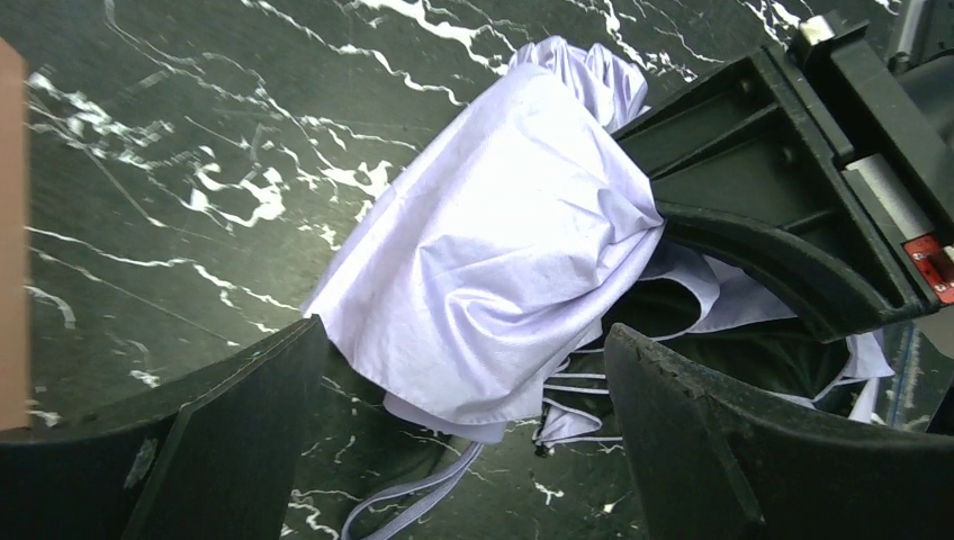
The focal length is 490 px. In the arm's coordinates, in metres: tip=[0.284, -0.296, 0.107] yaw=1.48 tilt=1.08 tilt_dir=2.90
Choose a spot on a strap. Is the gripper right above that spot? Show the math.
Strap: at (446, 478)
Going straight down, the gripper lands at: (453, 334)
Error right in the picture ≈ 0.015 m
Error up in the picture ≈ -0.061 m
Picture right, in the arm's axes = (cos(yaw), sin(yaw)) = (cos(1.48), sin(1.48)) = (0.091, 0.996)
Picture up, in the arm's axes = (-sin(yaw), cos(yaw)) = (-0.996, 0.091)
Move = error right · picture right + error up · picture up = 0.015 · (0.091, 0.996) + (-0.061) · (-0.996, 0.091) = (0.062, 0.009) m
New position = tip + move = (0.284, -0.296) + (0.062, 0.009) = (0.346, -0.287) m
Length of the move = √(0.062² + 0.009²) = 0.063 m
Lined up (within 0.02 m)? 0.063 ≥ 0.02, so no
